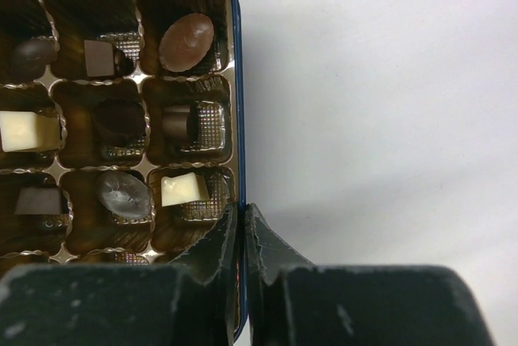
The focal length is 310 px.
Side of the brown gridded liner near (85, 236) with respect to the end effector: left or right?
Should be left.
